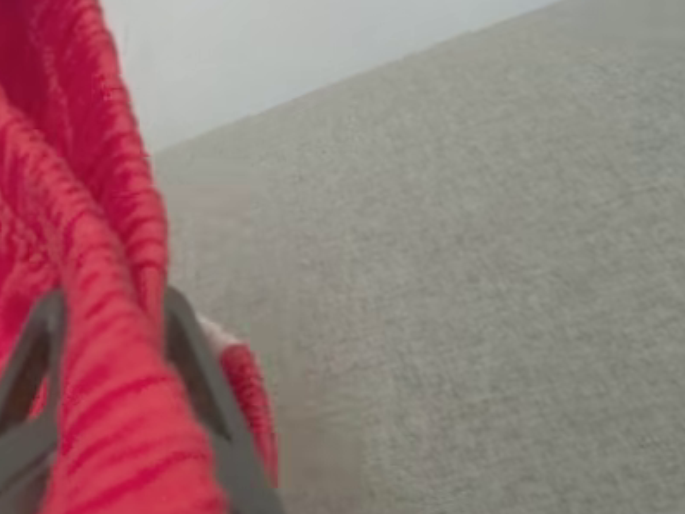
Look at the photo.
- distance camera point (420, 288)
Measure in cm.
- 24.1 cm
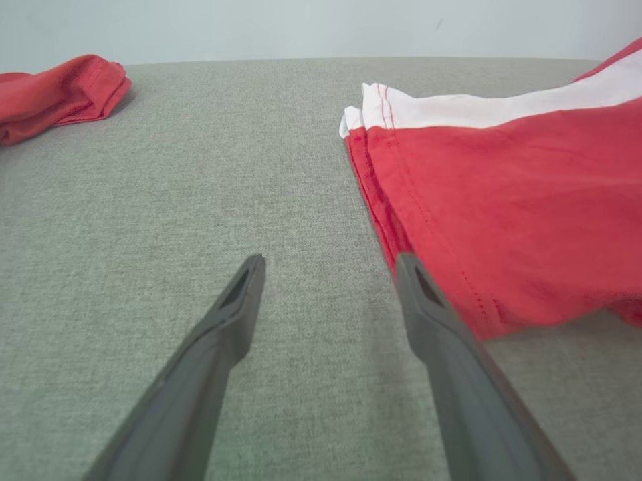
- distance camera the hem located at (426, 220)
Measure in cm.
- 15.6 cm
